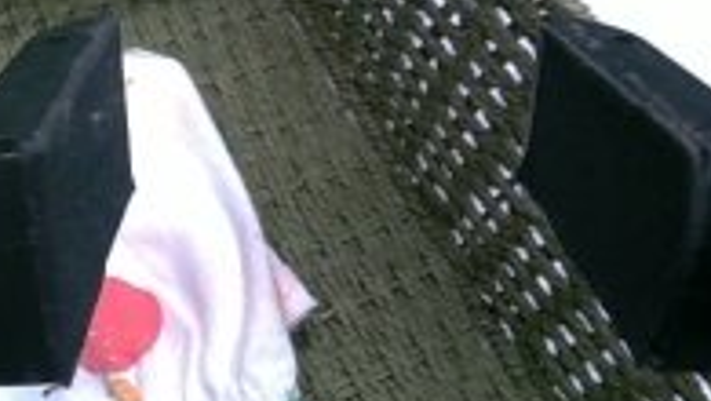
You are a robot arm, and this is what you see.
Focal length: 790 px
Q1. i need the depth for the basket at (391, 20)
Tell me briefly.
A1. Around 268 mm.

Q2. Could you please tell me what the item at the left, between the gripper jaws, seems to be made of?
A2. Soft fabric

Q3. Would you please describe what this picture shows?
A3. Two black gripper jaws frame a white cloth with a red printed shape, lying on a dark olive-green woven surface with open gaps on one side.

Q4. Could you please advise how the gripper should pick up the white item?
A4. Pinch a raised fold gently and lift slowly

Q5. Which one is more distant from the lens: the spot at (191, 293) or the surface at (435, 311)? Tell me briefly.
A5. The surface at (435, 311).

